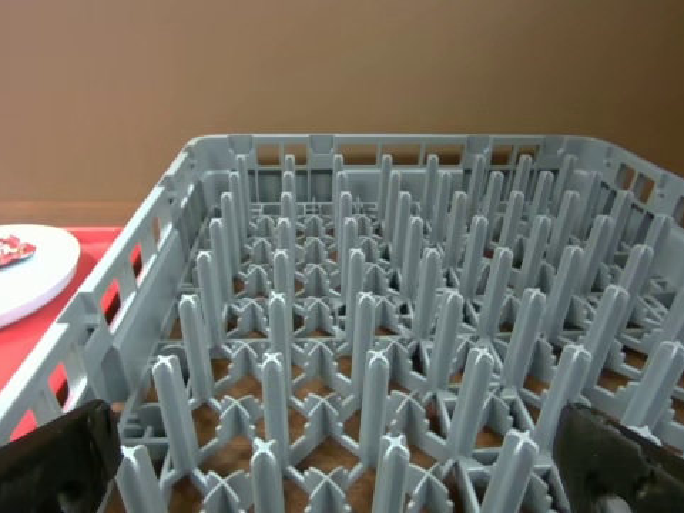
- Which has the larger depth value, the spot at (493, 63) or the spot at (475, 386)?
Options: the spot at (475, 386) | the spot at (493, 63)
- the spot at (493, 63)
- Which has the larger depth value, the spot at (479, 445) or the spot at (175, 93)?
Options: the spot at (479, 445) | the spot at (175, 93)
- the spot at (175, 93)
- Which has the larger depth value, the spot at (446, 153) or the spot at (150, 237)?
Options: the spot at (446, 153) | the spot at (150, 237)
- the spot at (446, 153)
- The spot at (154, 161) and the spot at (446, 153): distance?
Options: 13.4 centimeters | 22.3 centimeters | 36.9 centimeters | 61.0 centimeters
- 36.9 centimeters
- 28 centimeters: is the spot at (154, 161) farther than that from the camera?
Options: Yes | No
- Yes
